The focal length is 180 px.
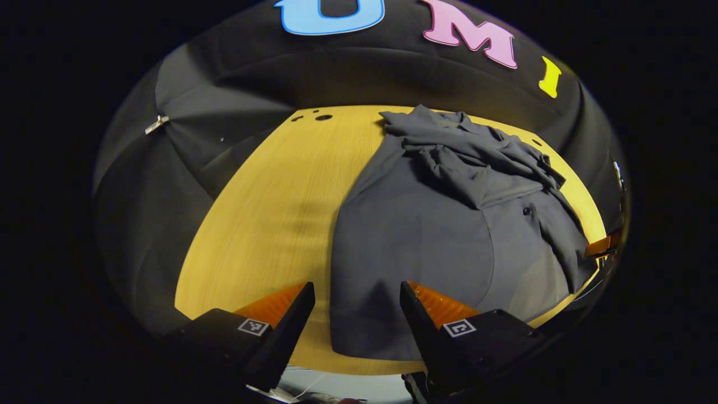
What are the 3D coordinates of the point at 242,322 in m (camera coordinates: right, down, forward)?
(-0.061, 0.068, 0.059)

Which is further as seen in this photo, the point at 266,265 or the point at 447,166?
the point at 447,166

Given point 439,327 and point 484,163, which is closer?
point 439,327

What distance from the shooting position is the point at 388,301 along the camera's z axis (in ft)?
0.477

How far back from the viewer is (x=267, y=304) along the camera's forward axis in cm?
9.1

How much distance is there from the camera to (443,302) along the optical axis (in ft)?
0.317

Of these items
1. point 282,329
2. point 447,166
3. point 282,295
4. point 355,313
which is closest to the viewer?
point 282,329

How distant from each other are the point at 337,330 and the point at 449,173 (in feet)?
0.823

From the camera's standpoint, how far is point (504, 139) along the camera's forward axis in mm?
351

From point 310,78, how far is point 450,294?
0.665 metres

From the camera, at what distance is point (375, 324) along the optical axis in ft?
0.421

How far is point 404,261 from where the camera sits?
0.174 metres

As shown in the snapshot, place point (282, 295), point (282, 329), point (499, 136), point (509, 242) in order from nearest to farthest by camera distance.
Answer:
point (282, 329) → point (282, 295) → point (509, 242) → point (499, 136)

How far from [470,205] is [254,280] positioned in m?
0.293

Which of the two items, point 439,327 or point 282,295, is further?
point 282,295

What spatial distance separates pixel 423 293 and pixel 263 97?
717mm

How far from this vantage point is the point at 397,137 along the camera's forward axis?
311 millimetres

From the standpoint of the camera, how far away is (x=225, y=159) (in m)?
0.493

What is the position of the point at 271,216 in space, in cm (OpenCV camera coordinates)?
(-11.8, 1.6, 22.0)

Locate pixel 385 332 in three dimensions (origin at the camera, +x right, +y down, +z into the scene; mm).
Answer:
(23, 127, 122)

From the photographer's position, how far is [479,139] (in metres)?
0.363

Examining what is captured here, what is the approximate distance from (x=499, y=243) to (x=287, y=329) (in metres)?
0.243

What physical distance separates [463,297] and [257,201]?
11.98 inches
